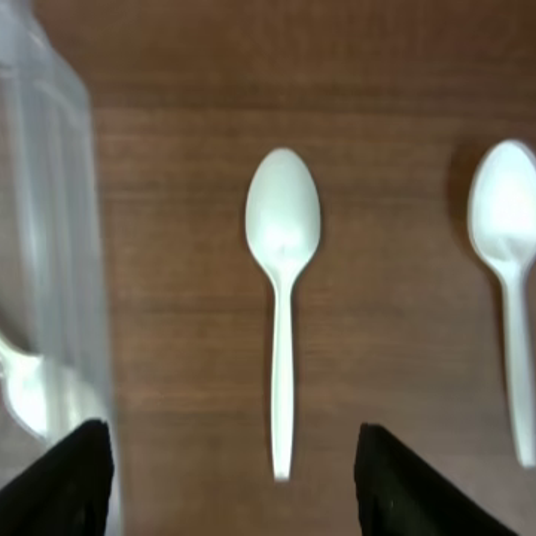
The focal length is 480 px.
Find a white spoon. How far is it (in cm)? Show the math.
Position in the image: (282, 198)
Opposite edges: (282, 149), (282, 480)
Size in pixels = 480 - 149 = 331 px
Actual size ≈ 17.0 cm
Distance from the camera = focal length · actual size / size in pixels = 480 · 17.0 / 331 = 24.7 cm
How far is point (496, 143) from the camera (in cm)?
23.7
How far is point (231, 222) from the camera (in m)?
0.240
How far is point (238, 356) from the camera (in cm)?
24.7
